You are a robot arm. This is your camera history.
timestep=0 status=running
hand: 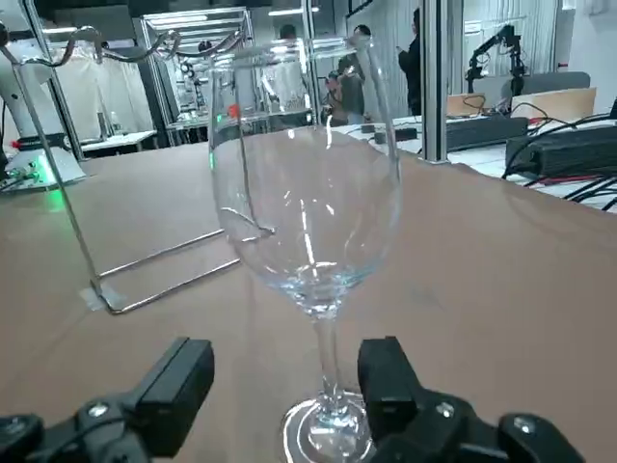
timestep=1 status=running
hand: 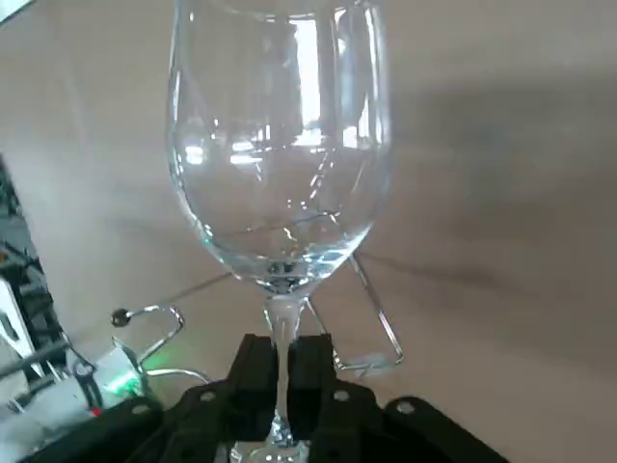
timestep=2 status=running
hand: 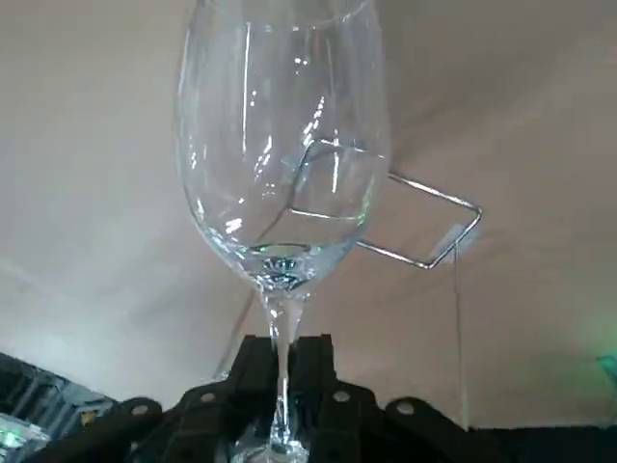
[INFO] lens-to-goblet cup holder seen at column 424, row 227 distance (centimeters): 43.3
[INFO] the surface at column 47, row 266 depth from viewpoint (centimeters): 71.6
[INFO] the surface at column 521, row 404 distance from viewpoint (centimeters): 71.1
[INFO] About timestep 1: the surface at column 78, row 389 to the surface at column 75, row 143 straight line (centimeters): 65.6
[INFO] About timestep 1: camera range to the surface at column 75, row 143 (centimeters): 90.9
